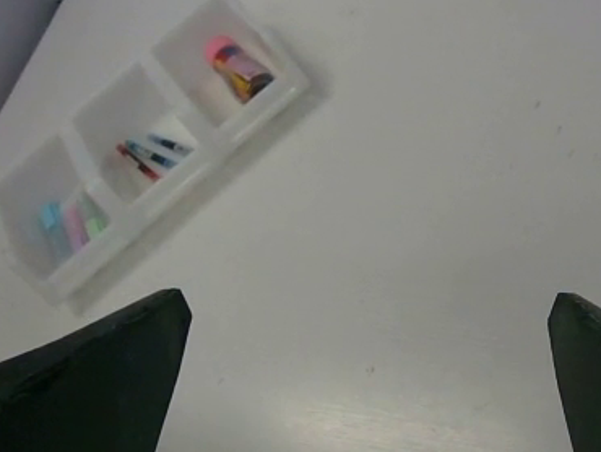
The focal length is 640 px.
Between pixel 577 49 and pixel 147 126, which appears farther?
pixel 147 126

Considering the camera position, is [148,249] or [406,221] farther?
[148,249]

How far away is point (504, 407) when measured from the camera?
45.6 centimetres

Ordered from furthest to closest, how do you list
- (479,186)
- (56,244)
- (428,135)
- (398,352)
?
(56,244), (428,135), (479,186), (398,352)

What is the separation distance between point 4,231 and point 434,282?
18.72 inches

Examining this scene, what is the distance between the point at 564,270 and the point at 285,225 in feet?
0.909

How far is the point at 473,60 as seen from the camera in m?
0.623

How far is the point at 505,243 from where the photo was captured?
0.515 m

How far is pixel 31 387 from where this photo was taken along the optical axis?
95 mm

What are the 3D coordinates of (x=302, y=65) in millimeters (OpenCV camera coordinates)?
(4, -185, 743)

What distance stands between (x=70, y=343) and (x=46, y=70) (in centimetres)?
99.4

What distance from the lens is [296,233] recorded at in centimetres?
63.1

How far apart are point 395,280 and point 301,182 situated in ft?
0.531

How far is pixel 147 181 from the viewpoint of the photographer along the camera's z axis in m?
0.766

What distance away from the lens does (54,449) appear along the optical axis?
0.100 meters

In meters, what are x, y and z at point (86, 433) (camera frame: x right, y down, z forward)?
(-0.034, 0.034, 0.109)

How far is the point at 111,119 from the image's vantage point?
2.611 feet

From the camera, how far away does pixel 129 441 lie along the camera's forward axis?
0.409ft

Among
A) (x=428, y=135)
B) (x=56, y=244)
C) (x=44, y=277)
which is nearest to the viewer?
(x=428, y=135)

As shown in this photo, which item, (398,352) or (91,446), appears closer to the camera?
(91,446)

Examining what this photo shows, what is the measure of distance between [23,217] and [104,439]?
2.407 feet

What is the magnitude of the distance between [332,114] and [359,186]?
10.4 centimetres

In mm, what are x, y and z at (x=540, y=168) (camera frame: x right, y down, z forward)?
(208, -50, 532)
